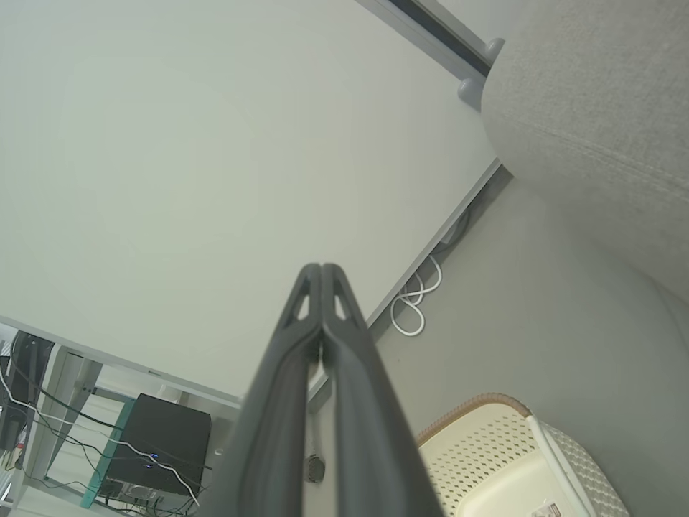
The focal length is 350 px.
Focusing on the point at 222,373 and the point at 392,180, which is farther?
the point at 222,373

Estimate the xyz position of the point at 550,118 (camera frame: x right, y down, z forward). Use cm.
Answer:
(16.5, -11.3, 28.6)

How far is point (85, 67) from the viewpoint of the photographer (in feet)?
1.827

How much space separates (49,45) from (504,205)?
90.7 cm

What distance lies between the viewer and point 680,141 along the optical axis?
0.614 ft

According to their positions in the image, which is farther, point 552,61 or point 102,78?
point 102,78

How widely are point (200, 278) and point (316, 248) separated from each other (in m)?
0.278

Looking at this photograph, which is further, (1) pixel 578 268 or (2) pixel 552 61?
(1) pixel 578 268

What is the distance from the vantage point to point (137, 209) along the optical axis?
69.3 centimetres

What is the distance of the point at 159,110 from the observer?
2.000ft

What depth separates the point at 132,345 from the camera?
2.814ft

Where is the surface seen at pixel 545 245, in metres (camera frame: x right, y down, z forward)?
(0.362, -0.023, 0.653)

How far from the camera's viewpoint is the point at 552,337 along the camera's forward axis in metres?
0.570

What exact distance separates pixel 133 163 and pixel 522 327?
0.778m

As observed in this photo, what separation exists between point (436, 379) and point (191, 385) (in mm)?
657

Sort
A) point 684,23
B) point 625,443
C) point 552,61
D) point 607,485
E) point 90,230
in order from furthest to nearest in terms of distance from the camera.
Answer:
1. point 90,230
2. point 625,443
3. point 607,485
4. point 552,61
5. point 684,23

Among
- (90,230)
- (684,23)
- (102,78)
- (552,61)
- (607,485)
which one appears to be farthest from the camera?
(90,230)

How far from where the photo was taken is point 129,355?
87.2cm

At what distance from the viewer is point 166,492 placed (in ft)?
5.210

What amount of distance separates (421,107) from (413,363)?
556 millimetres

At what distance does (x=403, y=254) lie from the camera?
0.839 meters

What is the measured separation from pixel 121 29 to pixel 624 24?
0.672 metres

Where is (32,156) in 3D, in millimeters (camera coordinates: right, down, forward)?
(-590, -194, 610)
